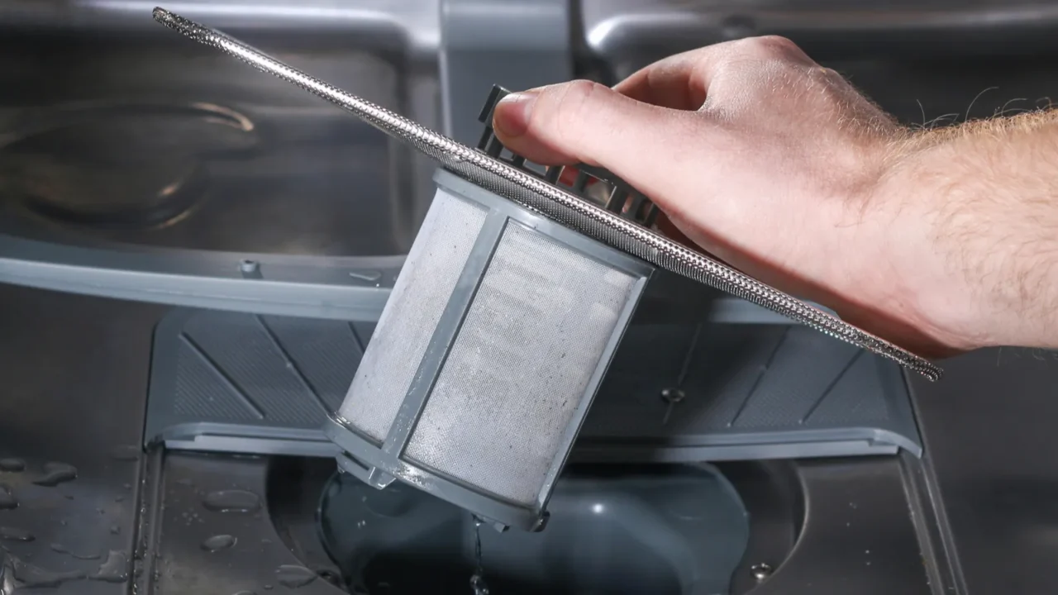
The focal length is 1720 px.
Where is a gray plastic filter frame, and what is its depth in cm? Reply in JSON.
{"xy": [441, 345], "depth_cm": 49.6}
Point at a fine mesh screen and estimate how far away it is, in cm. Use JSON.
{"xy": [520, 366], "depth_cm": 49.6}
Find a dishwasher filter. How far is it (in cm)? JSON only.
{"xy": [555, 199], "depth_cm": 46.1}
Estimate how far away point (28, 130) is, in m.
0.767
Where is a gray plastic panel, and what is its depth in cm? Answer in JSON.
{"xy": [626, 410], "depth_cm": 61.3}
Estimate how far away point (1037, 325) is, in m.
0.511
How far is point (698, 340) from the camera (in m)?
0.645
